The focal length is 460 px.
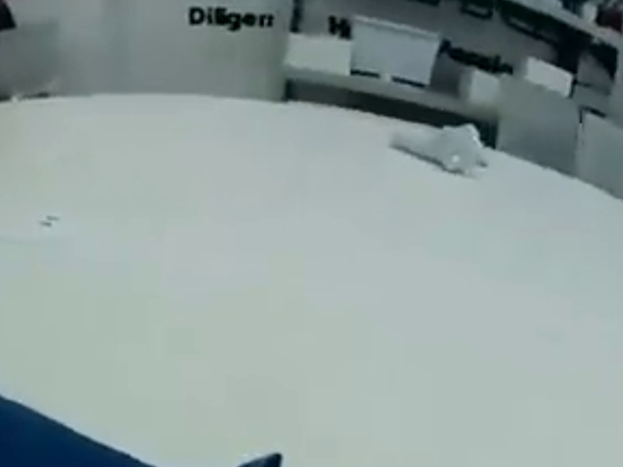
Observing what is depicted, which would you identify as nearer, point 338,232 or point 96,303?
point 96,303

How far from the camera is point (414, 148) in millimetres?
654

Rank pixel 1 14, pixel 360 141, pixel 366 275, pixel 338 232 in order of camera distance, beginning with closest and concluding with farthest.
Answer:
pixel 366 275 < pixel 338 232 < pixel 360 141 < pixel 1 14

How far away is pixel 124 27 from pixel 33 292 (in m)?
2.519

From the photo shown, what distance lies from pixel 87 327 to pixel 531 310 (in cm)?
31.6

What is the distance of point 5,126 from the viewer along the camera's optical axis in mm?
642

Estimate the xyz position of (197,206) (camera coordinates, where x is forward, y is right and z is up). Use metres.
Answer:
(0.389, -0.096, 0.025)

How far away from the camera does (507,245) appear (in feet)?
1.417

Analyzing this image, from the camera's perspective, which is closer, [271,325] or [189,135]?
[271,325]

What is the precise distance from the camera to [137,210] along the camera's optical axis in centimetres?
36.9

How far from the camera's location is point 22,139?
0.563m

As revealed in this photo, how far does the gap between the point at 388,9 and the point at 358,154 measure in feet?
6.522

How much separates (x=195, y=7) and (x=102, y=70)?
0.610 meters

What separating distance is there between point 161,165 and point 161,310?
0.263m

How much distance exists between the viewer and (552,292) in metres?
0.366

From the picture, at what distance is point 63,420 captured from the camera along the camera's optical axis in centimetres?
16.9

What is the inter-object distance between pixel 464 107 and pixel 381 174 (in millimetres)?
1525

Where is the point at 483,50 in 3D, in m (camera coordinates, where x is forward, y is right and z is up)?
(2.254, 0.972, 1.029)

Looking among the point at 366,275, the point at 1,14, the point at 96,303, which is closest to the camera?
the point at 96,303

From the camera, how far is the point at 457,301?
0.317 m

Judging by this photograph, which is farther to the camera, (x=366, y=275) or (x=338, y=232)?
(x=338, y=232)

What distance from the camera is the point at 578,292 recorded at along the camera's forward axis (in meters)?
0.380

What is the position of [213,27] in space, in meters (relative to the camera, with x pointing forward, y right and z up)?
(2.318, -0.454, 1.161)
